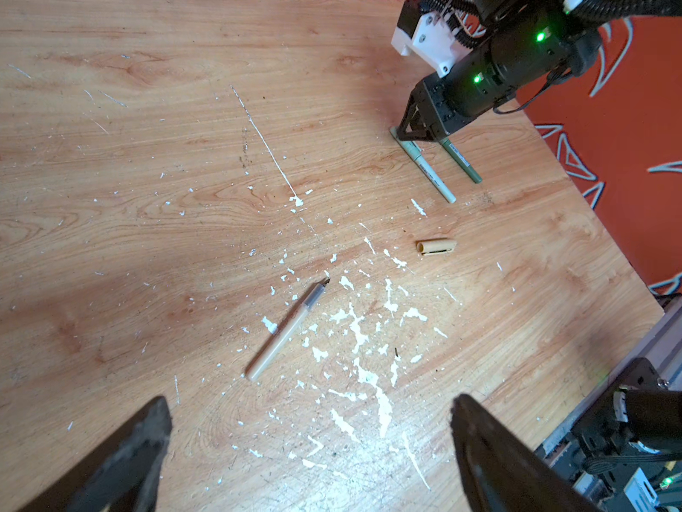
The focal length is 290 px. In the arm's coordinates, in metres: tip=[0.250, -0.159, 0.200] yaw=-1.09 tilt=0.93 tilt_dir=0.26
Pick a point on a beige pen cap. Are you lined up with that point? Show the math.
Beige pen cap: at (436, 246)
Where the gripper would land if lowered vertically: (246, 397)
Gap right in the picture ≈ 0.226 m
Gap up in the picture ≈ 0.161 m
Picture right, in the arm's axes = (cos(yaw), sin(yaw)) = (cos(-1.09), sin(-1.09)) = (0.462, -0.887)
Picture up, in the arm's axes = (-sin(yaw), cos(yaw)) = (0.887, 0.462)
Move = gap right × picture right + gap up × picture up = 0.226 × (0.462, -0.887) + 0.161 × (0.887, 0.462) = (0.247, -0.126) m
Target = tip + move = (0.250, -0.159) + (0.247, -0.126) = (0.497, -0.285) m
Distance to move = √(0.247² + (-0.126)²) = 0.277 m
Lined up (within 0.02 m)? 0.277 ≥ 0.02, so no
